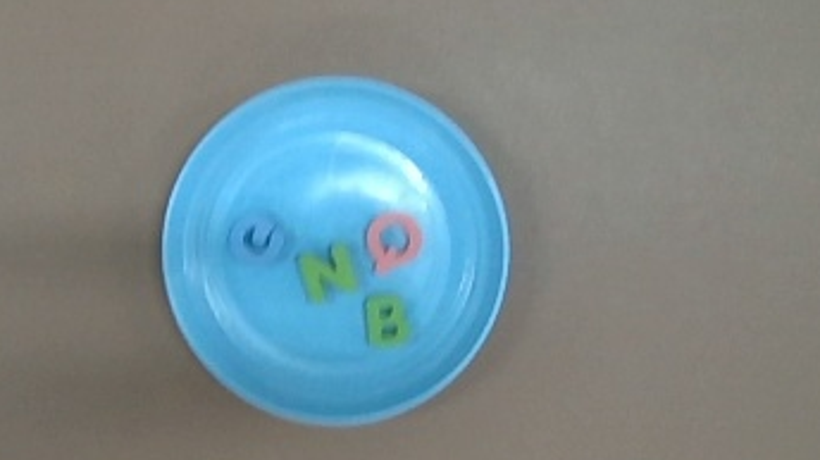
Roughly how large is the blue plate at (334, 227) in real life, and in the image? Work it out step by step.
Actual size: about 19.9 cm
Edges: (213, 373), (458, 129)
Apparent size = sqrt((458 - 213)^2 + (373 - 129)^2) = 346 px
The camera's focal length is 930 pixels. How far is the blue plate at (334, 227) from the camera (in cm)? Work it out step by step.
Depth = focal length * actual size / apparent size = 930 * 19.9 / 346 = 53.5 cm
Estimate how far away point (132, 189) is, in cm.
55.5
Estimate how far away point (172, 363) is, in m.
0.56
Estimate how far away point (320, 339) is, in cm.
54.8
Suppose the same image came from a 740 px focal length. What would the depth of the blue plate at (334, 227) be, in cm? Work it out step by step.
Depth = focal length * actual size / apparent size = 740 * 19.9 / 346 = 42.6 cm
